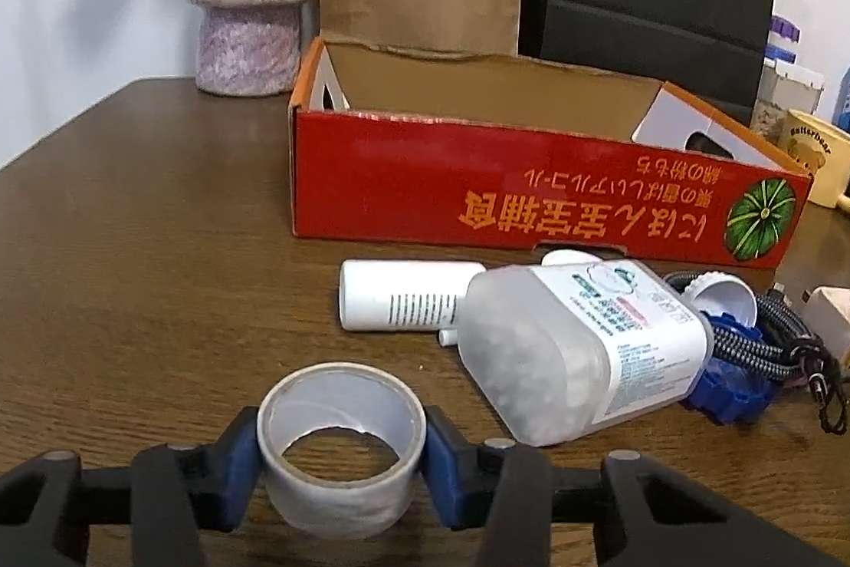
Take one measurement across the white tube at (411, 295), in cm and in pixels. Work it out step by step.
Actual span ≈ 2.8 cm
Edge pixels: (411, 260), (411, 330)
Span in the image = 330 - 260 = 70 px
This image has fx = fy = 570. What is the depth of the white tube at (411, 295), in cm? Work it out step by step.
Depth = focal length × actual span / span in the image = 570 × 2.8 / 70 = 22.8 cm
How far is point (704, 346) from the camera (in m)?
0.18
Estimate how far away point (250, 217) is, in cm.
32.2
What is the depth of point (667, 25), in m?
0.45
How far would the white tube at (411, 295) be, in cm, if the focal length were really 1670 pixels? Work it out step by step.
Depth = focal length × actual span / span in the image = 1670 × 2.8 / 70 = 66.8 cm
